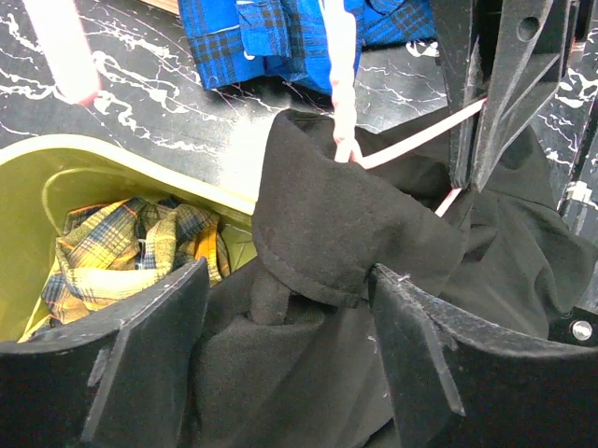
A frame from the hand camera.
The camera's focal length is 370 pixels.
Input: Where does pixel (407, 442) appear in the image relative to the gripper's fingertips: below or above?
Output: below
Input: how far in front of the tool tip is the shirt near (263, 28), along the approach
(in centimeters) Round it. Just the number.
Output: 25
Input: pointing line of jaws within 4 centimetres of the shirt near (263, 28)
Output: yes
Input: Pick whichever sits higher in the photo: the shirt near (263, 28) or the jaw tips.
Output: the shirt near (263, 28)
